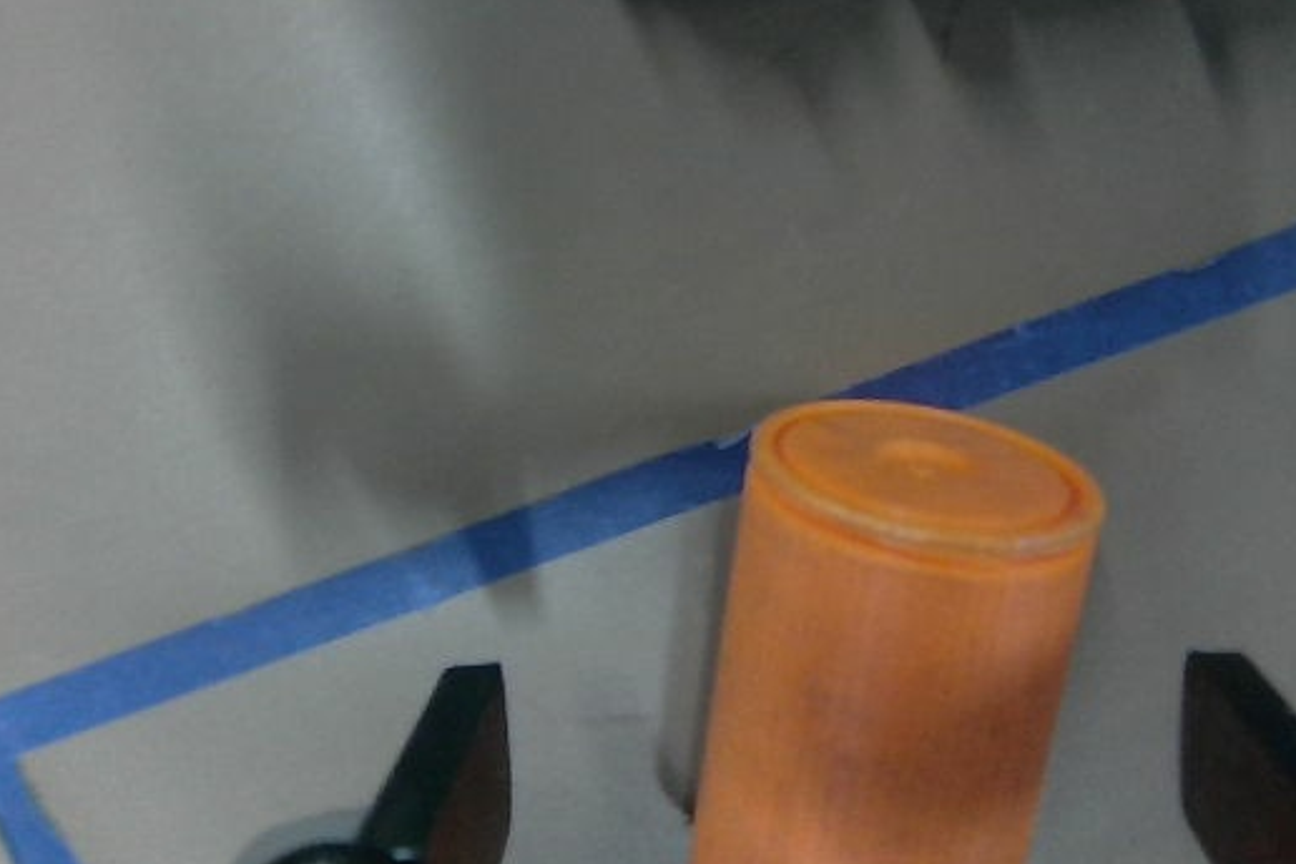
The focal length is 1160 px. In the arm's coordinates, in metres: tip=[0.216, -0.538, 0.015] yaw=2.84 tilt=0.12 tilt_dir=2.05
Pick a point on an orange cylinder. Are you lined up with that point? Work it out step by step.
Orange cylinder: pixel (900, 646)
Going straight down, the gripper lands at: (835, 690)
Gap right in the picture ≈ 0.004 m
Gap up in the picture ≈ 0.017 m
Picture right, in the arm's axes = (cos(yaw), sin(yaw)) = (cos(2.84), sin(2.84)) = (-0.955, 0.297)
Picture up, in the arm's axes = (-sin(yaw), cos(yaw)) = (-0.297, -0.955)
Move = gap right × picture right + gap up × picture up = 0.004 × (-0.955, 0.297) + 0.017 × (-0.297, -0.955) = (-0.009, -0.015) m
Goal = tip + move = (0.216, -0.538) + (-0.009, -0.015) = (0.207, -0.553) m
Length of the move = √((-0.009)² + (-0.015)²) = 0.017 m
Lined up (within 0.02 m)? 0.017 < 0.02, so yes
